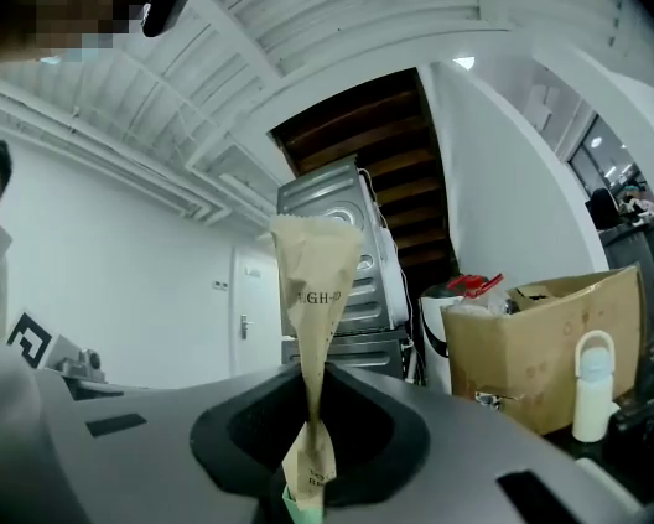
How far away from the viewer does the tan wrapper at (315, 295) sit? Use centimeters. about 8.4 centimeters
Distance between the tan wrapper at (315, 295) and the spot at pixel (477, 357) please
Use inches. about 21.6 inches
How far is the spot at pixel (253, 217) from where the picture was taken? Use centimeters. about 223.4 centimeters
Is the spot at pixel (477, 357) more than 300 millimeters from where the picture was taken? yes
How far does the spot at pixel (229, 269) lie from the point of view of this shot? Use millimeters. about 2221 millimeters
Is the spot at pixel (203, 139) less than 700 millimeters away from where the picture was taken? no
